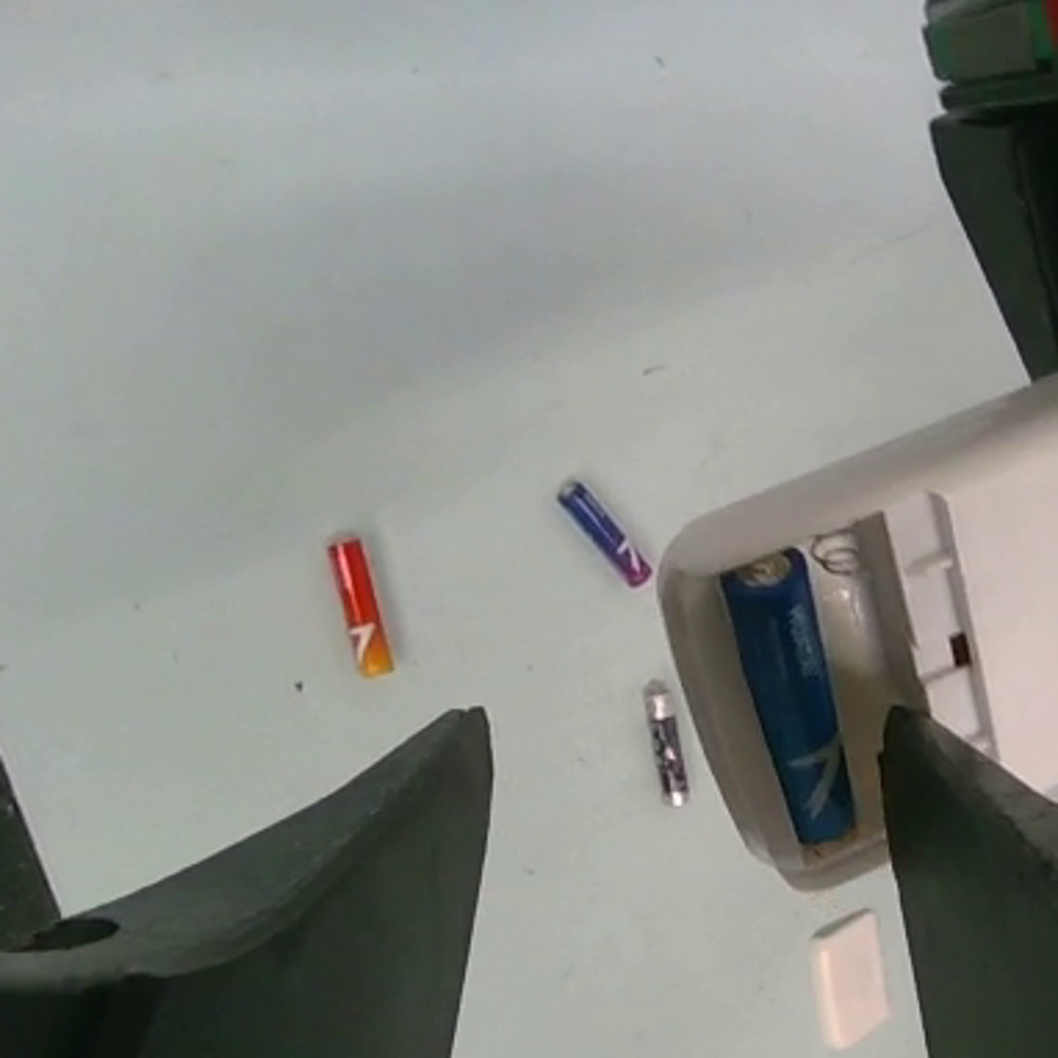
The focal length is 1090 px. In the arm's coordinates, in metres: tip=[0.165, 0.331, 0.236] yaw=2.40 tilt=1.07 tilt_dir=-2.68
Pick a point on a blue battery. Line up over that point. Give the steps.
Blue battery: pixel (782, 655)
Where the gripper would land: (685, 727)
Offset right in the picture ≈ -0.003 m
Offset up in the picture ≈ 0.009 m
Picture right, in the arm's axes = (cos(yaw), sin(yaw)) = (cos(2.40), sin(2.40)) = (-0.737, 0.675)
Picture up, in the arm's axes = (-sin(yaw), cos(yaw)) = (-0.675, -0.737)
Move = offset right × picture right + offset up × picture up = -0.003 × (-0.737, 0.675) + 0.009 × (-0.675, -0.737) = (-0.004, -0.009) m
New position = tip + move = (0.165, 0.331) + (-0.004, -0.009) = (0.161, 0.322) m
Distance to move = √((-0.004)² + (-0.009)²) = 0.010 m
Lined up before moving (within 0.02 m)? 0.010 < 0.02, so yes
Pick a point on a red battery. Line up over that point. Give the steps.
Red battery: pixel (353, 569)
Where the gripper would land: (685, 727)
Offset right in the picture ≈ 0.011 m, after correcting for the viewing angle (in raw pixels, the point is left of the landing spot)
Offset up in the picture ≈ 0.043 m
Picture right, in the arm's axes = (cos(yaw), sin(yaw)) = (cos(2.40), sin(2.40)) = (-0.737, 0.675)
Picture up, in the arm's axes = (-sin(yaw), cos(yaw)) = (-0.675, -0.737)
Move = offset right × picture right + offset up × picture up = 0.011 × (-0.737, 0.675) + 0.043 × (-0.675, -0.737) = (-0.037, -0.024) m
New position = tip + move = (0.165, 0.331) + (-0.037, -0.024) = (0.128, 0.307) m
Distance to move = √((-0.037)² + (-0.024)²) = 0.044 m
Lined up before moving (within 0.02 m)? 0.044 ≥ 0.02, so no
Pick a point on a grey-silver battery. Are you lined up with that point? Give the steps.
Grey-silver battery: pixel (660, 702)
Where the gripper would land: (685, 727)
Offset right in the picture ≈ 0.125 m, after correcting for the viewing angle (in raw pixels, the point is left of the landing spot)
Offset up in the picture ≈ -0.001 m
Picture right, in the arm's axes = (cos(yaw), sin(yaw)) = (cos(2.40), sin(2.40)) = (-0.737, 0.675)
Picture up, in the arm's axes = (-sin(yaw), cos(yaw)) = (-0.675, -0.737)
Move = offset right × picture right + offset up × picture up = 0.125 × (-0.737, 0.675) + (-0.001) × (-0.675, -0.737) = (-0.091, 0.085) m
New position = tip + move = (0.165, 0.331) + (-0.091, 0.085) = (0.074, 0.416) m
Distance to move = √((-0.091)² + 0.085²) = 0.125 m
Lined up (within 0.02 m)? 0.125 ≥ 0.02, so no
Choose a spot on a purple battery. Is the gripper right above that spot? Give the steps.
Purple battery: pixel (580, 502)
Where the gripper would land: (685, 727)
Offset right in the picture ≈ 0.089 m, after correcting for the viewing angle (in raw pixels, the point is left of the landing spot)
Offset up in the picture ≈ 0.069 m
Picture right, in the arm's axes = (cos(yaw), sin(yaw)) = (cos(2.40), sin(2.40)) = (-0.737, 0.675)
Picture up, in the arm's axes = (-sin(yaw), cos(yaw)) = (-0.675, -0.737)
Move = offset right × picture right + offset up × picture up = 0.089 × (-0.737, 0.675) + 0.069 × (-0.675, -0.737) = (-0.112, 0.009) m
New position = tip + move = (0.165, 0.331) + (-0.112, 0.009) = (0.053, 0.340) m
Distance to move = √((-0.112)² + 0.009²) = 0.112 m
Lined up (within 0.02 m)? 0.112 ≥ 0.02, so no
